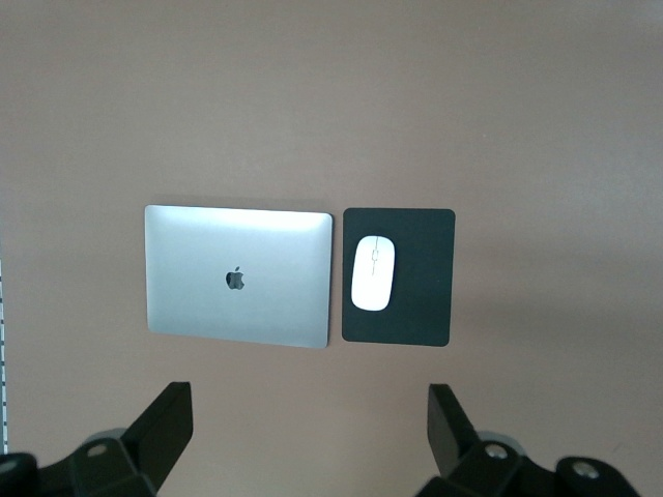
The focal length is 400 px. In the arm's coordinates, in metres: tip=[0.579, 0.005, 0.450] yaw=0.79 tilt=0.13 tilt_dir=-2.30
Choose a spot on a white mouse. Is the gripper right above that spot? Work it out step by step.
White mouse: pixel (376, 254)
Spot straight below the gripper: (367, 266)
Error right in the picture ≈ 0.013 m
Error up in the picture ≈ 0.018 m
Picture right, in the arm's axes = (cos(yaw), sin(yaw)) = (cos(0.79), sin(0.79)) = (0.704, 0.710)
Picture up, in the arm's axes = (-sin(yaw), cos(yaw)) = (-0.710, 0.704)
Move = error right × picture right + error up × picture up = 0.013 × (0.704, 0.710) + 0.018 × (-0.710, 0.704) = (-0.004, 0.022) m
Goal = tip + move = (0.579, 0.005) + (-0.004, 0.022) = (0.575, 0.027) m
Distance to move = √((-0.004)² + 0.022²) = 0.022 m
Lined up (within 0.02 m)? 0.022 ≥ 0.02, so no
